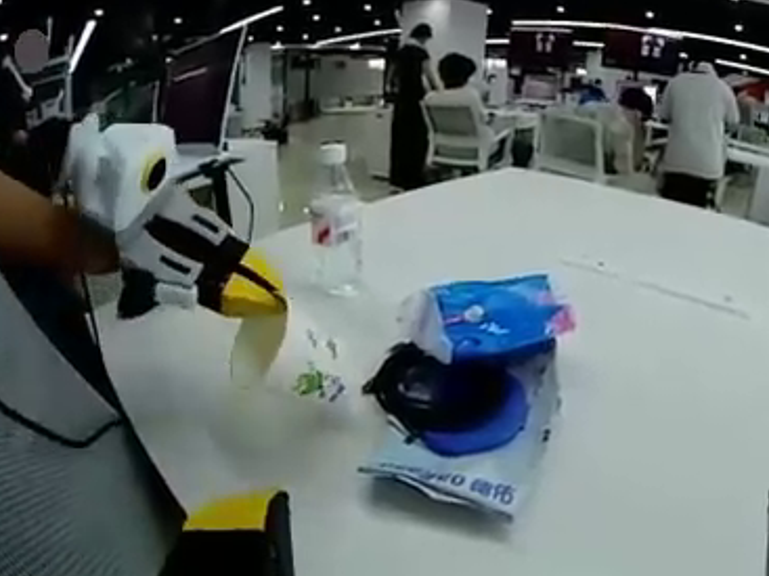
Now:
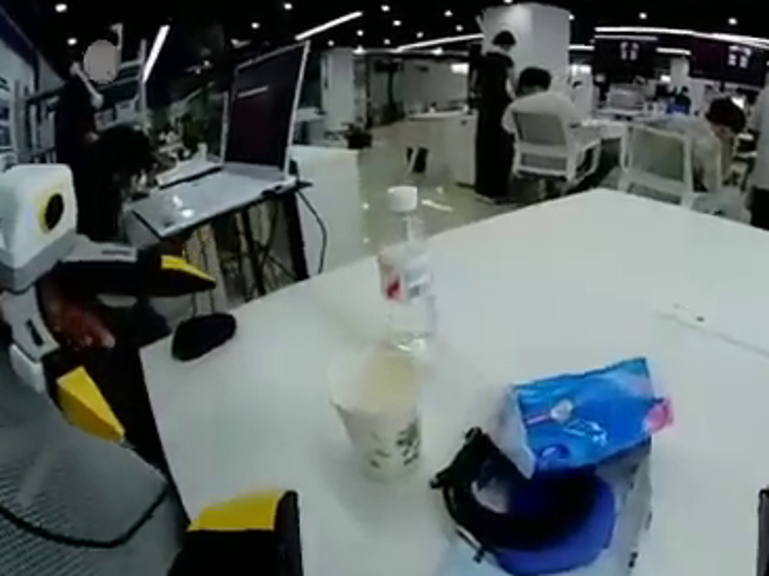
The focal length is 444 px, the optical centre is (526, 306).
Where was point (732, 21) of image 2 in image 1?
[649, 15]
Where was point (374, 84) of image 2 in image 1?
[290, 80]
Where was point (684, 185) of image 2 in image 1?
[595, 168]
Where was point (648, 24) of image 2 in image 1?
[565, 17]
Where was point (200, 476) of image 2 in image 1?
[149, 411]
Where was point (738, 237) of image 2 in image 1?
[648, 206]
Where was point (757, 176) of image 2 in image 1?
[668, 161]
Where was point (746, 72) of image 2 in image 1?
[660, 62]
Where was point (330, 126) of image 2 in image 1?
[246, 124]
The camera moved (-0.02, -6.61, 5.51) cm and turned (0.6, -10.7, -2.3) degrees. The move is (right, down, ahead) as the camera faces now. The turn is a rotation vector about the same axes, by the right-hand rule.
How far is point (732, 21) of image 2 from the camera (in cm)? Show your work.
Match in image 1: (649, 15)
Lens distortion: too large to triangulate
Depth by eye: about 462.2 cm
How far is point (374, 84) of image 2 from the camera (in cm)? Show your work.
Match in image 1: (290, 80)
Lens distortion: too large to triangulate
Depth by eye: about 525.3 cm
